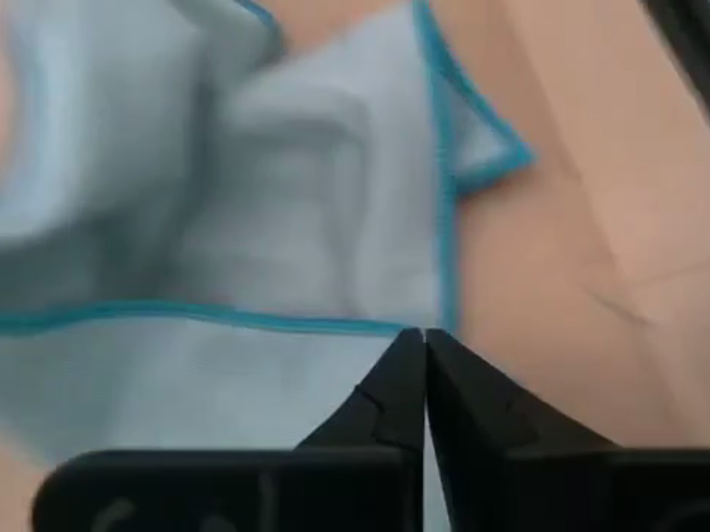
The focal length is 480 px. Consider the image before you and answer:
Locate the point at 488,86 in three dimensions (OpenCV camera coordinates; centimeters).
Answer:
(5.2, -6.9, 18.3)

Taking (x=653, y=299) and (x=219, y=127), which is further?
(x=219, y=127)

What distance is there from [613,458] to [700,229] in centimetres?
14.2

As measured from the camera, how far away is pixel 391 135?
6.98 inches

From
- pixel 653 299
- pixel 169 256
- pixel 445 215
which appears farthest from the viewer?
pixel 169 256

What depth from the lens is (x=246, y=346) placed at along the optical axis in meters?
0.179

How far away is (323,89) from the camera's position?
19.0 cm

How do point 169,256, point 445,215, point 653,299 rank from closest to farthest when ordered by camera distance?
point 653,299, point 445,215, point 169,256

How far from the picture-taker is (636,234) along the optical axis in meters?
0.149

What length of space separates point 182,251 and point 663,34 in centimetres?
20.3

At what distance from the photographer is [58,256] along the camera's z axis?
0.635 ft

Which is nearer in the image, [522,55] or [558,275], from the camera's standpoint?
[558,275]

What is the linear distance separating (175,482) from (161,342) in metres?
0.167

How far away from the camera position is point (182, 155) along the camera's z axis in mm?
202

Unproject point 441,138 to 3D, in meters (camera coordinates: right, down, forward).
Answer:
(0.031, -0.046, 0.172)

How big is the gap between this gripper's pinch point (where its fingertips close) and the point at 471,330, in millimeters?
53

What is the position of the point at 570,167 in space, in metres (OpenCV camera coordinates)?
(0.075, -0.034, 0.162)

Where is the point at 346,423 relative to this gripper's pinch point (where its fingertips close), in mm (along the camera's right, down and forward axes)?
(-17, 1, -44)

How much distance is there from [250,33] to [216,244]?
100 millimetres

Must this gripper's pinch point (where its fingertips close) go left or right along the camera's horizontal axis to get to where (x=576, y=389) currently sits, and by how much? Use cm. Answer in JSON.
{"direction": "right", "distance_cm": 5.1}

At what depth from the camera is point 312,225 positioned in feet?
0.613

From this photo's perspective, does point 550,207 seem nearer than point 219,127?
Yes

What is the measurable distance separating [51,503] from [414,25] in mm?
187

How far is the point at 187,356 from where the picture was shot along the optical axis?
185mm

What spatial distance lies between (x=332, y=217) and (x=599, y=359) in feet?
0.343

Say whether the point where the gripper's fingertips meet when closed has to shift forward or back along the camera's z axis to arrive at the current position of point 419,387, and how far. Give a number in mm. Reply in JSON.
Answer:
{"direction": "back", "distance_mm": 33}

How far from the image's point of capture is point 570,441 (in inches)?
2.27
